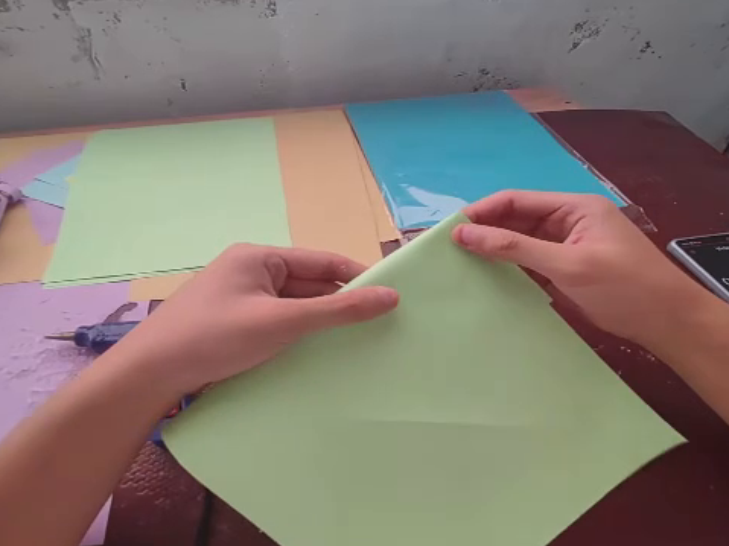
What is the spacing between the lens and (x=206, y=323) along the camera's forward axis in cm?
20.6

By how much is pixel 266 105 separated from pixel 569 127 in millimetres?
381

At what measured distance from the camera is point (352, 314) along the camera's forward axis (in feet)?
0.750

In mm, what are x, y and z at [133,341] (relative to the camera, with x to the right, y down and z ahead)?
(-101, 39, 203)

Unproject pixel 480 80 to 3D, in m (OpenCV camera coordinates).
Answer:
(0.158, -0.355, 0.670)

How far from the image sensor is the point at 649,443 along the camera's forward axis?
287 millimetres

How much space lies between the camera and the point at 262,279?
0.763 feet

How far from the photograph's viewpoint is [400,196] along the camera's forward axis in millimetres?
456

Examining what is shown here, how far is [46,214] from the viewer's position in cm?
44.6

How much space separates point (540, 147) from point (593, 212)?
31.7 cm

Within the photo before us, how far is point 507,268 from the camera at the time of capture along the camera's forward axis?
0.272m

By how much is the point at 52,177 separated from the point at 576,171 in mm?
548

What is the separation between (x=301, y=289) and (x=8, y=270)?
314mm

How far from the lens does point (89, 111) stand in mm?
598

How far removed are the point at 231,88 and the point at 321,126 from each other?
0.539ft

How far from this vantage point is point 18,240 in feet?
1.384

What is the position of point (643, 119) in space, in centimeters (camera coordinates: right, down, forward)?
(32.1, -23.7, 58.2)
